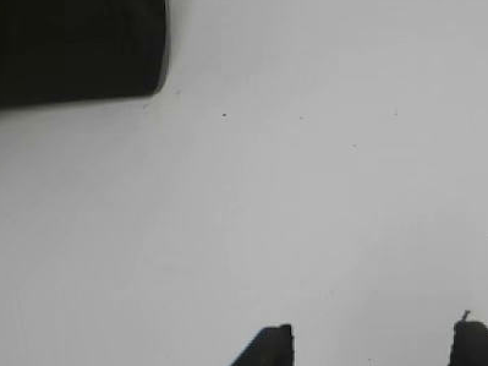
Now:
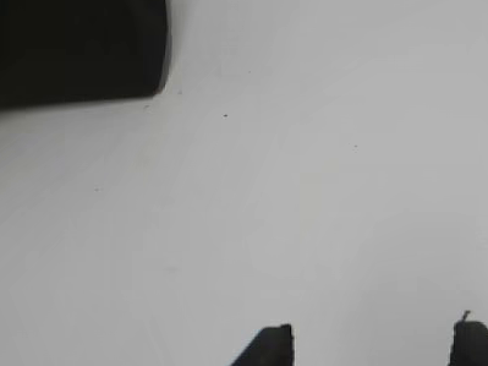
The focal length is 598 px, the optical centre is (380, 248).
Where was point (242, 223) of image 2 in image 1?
[241, 223]
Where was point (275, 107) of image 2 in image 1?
[274, 106]
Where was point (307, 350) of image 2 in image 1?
[306, 350]
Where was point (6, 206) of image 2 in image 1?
[5, 205]
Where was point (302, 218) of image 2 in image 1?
[301, 218]
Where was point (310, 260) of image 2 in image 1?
[309, 259]
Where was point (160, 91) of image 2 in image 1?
[159, 90]
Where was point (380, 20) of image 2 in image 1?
[379, 19]
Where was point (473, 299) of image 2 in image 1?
[472, 299]
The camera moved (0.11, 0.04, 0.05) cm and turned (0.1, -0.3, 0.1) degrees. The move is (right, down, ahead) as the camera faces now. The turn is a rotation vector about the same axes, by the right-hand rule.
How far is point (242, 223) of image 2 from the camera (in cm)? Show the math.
In image 1: (241, 223)
Lens distortion: small
With the camera's turn undone = (241, 223) rotated by (-0.1, 0.3, -0.1) degrees = (244, 224)
Shift in x = 244 - 242 = 2 px, too small to triangulate
Estimated depth ~ 35.7 cm
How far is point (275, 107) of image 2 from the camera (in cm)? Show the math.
In image 1: (274, 106)
Lens distortion: small
With the camera's turn undone = (274, 106) rotated by (-0.1, 0.3, -0.1) degrees = (277, 107)
Shift in x = 277 - 275 = 2 px, too small to triangulate
Estimated depth ~ 40.6 cm
